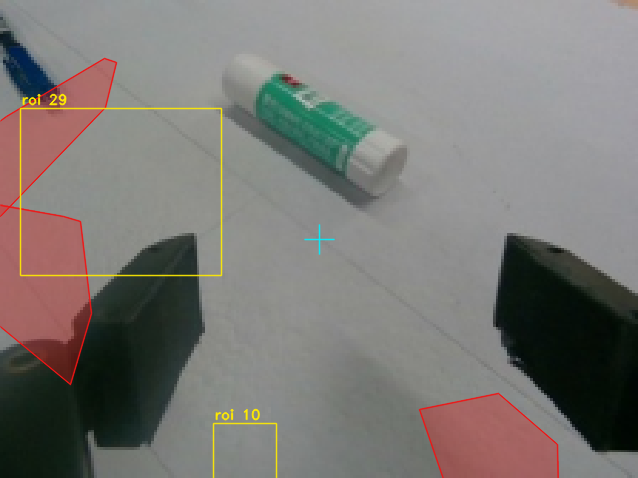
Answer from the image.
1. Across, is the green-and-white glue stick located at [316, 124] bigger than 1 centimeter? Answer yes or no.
yes
